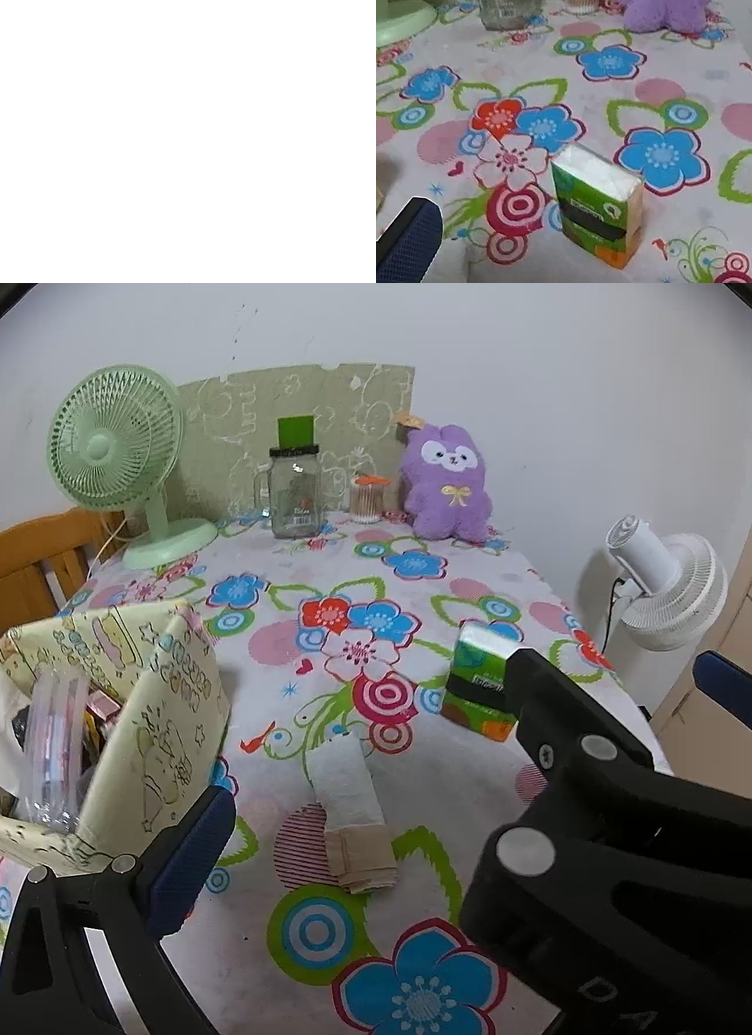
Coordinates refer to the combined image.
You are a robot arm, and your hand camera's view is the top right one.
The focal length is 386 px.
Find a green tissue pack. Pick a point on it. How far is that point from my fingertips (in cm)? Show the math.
Where the fingertips would meet: pixel (602, 198), depth ~ 12.9 cm
Green tissue pack: pixel (597, 202), depth ~ 20.0 cm
Forward = object depth - fingertip depth = 20.0 - 12.9 = 7.1 cm
Right of the fingertips ~ -0.2 cm
Down from the fingertips ~ 2.2 cm
Distance = sqrt(forward**2 + right**2 + down**2) = sqrt(7.1**2 + (-0.2)**2 + 2.2**2) = 7.4 cm
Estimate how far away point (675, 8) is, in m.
0.508
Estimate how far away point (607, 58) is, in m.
0.467
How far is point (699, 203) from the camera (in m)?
0.272
